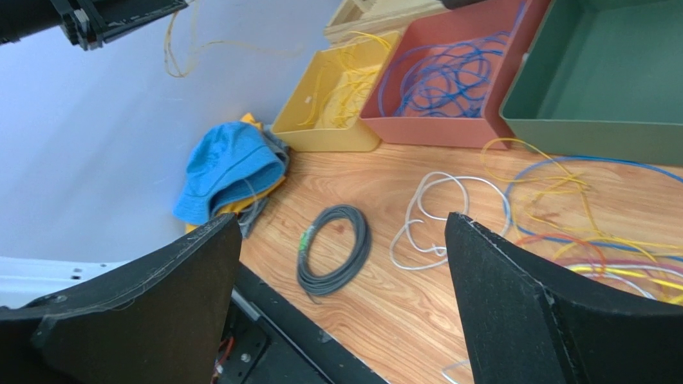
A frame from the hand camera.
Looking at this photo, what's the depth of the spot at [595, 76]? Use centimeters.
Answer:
41.5cm
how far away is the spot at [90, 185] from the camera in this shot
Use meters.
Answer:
0.749m
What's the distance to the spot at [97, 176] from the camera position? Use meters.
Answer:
0.752m
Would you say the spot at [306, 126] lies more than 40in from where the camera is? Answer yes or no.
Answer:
no
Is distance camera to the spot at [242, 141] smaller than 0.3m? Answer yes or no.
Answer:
no
